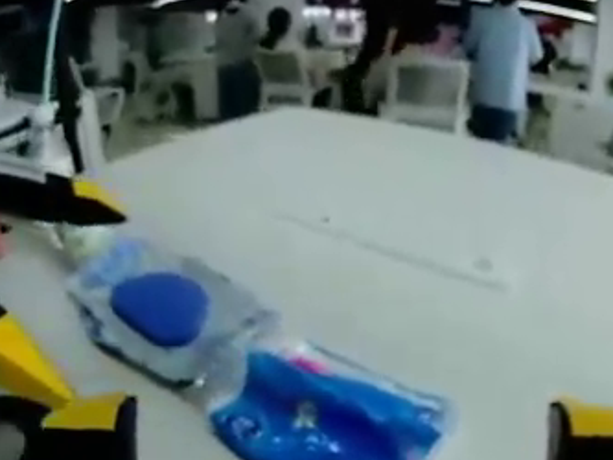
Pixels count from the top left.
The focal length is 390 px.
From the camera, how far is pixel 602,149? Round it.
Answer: The distance from the camera to pixel 602,149 is 211 cm.
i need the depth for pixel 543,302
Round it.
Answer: The depth at pixel 543,302 is 33 cm.
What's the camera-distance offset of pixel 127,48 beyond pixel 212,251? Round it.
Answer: Taking pixel 212,251 as the reference, pixel 127,48 is farther away by 401 cm.
